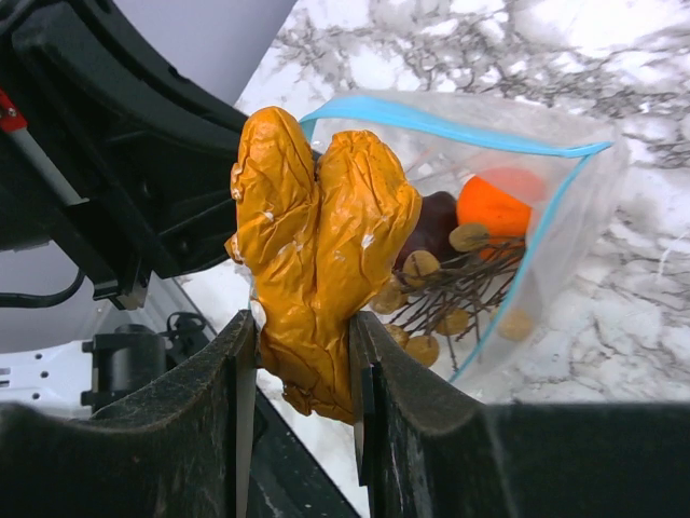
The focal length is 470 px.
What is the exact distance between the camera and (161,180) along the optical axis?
167 millimetres

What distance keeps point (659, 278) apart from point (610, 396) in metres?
0.086

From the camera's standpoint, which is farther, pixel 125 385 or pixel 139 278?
pixel 125 385

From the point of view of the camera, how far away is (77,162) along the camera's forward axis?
5.41 inches

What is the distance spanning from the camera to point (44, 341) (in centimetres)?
67.4

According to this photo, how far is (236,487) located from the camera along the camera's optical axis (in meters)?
0.106

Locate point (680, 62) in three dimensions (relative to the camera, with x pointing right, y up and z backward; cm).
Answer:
(24.5, 14.4, -34.6)

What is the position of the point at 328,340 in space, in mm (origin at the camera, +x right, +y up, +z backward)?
(-5, -23, -132)

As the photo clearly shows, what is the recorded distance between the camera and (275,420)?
466 millimetres

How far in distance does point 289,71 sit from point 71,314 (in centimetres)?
47.7

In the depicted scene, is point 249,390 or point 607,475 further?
point 249,390

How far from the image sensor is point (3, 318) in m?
0.622

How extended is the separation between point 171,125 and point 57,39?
0.038 meters

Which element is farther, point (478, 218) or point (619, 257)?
point (619, 257)

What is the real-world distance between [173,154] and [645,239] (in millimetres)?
320

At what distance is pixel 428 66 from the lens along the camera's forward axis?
472mm

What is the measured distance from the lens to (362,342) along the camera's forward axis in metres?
0.116

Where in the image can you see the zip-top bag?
[568, 216]
